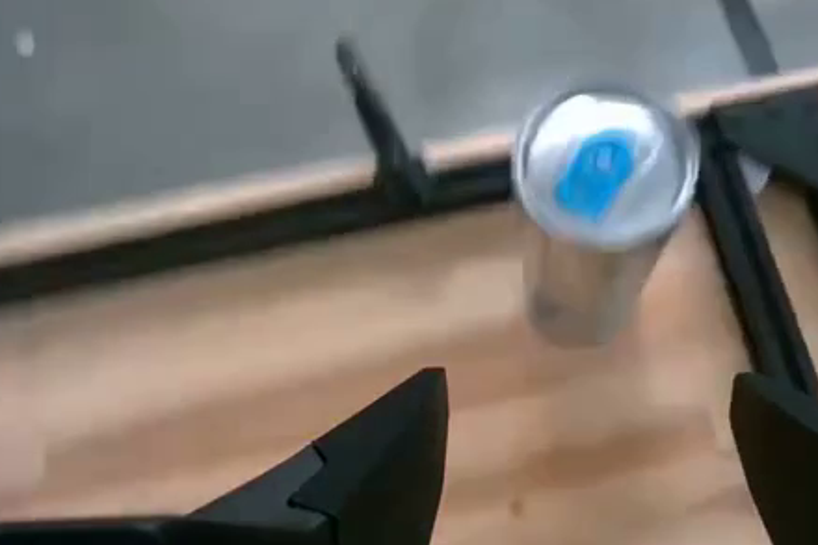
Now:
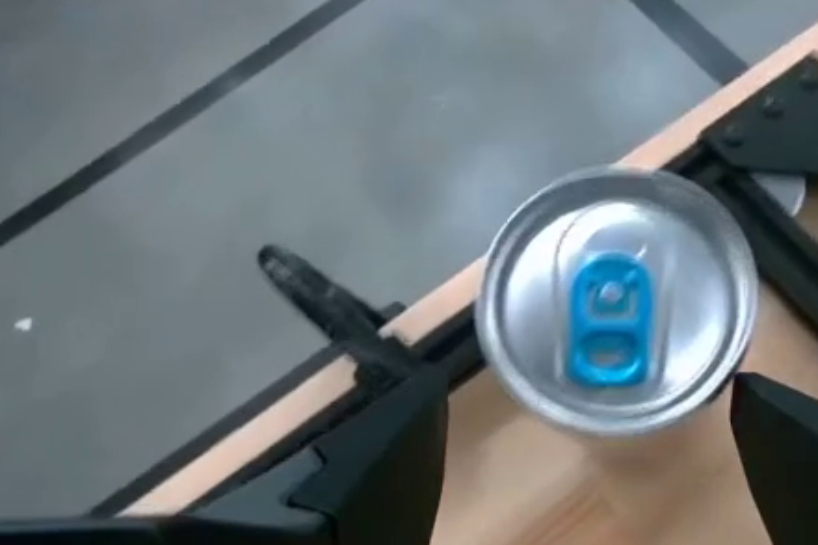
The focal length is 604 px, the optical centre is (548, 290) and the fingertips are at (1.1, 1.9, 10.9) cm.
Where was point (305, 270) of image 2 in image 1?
[372, 76]
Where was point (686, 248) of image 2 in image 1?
[662, 159]
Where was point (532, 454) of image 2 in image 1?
[485, 292]
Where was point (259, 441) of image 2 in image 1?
[267, 202]
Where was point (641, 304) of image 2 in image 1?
[620, 179]
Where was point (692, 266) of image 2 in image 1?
[660, 174]
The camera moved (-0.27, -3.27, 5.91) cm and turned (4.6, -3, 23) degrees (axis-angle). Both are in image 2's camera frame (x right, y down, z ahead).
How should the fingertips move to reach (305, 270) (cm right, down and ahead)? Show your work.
Same point in image 1: (372, 76)
Lens distortion: small
Corrected for the turn = (372, 76) rotated by (-4.6, 3, -23) degrees = (351, 207)
Shift in y = 207 - 270 = -63 px
Pixels from centre = 207 - 290 = -83 px
Depth = (focal length * move down - pixels from centre * move ahead) / shift = (604 * (-3.27) - (-83) * 5.91) / (-63) = (-1975.08 - (-490.53)) / (-63) = -1484.55 / (-63) = 23.6 cm
Right of the camera = (x - centre x) * depth / focal length = (305 - 548) * 23.6 / 604 = -9.5 cm
Down from the camera = (y - centre y) * depth / focal length = (270 - 290) * 23.6 / 604 = -0.8 cm
Offset = (right, down, depth) - fingertips = (-9.5, -0.8, 23.6) - (1.1, 1.9, 10.9) = (-10.6, -2.7, 12.7) cm
Between the fingers? no
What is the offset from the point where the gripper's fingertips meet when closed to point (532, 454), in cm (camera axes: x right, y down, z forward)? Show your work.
Same point in image 1: (485, 292)
Lens distortion: small
Corrected for the turn = (485, 292) rotated by (-4.6, 3, -23) degrees = (531, 357)
Shift in y = 357 - 454 = -97 px
Pixels from centre = 357 - 290 = 67 px
Depth = (focal length * move down - pixels from centre * move ahead) / shift = (604 * (-3.27) - 67 * 5.91) / (-97) = (-1975.08 - 395.97) / (-97) = -2371.05 / (-97) = 24.4 cm
Right of the camera = (x - centre x) * depth / focal length = (532 - 548) * 24.4 / 604 = -0.6 cm
Down from the camera = (y - centre y) * depth / focal length = (454 - 290) * 24.4 / 604 = 6.6 cm
Offset = (right, down, depth) - fingertips = (-0.6, 6.6, 24.4) - (1.1, 1.9, 10.9) = (-1.7, 4.7, 13.5) cm
Between the fingers? no
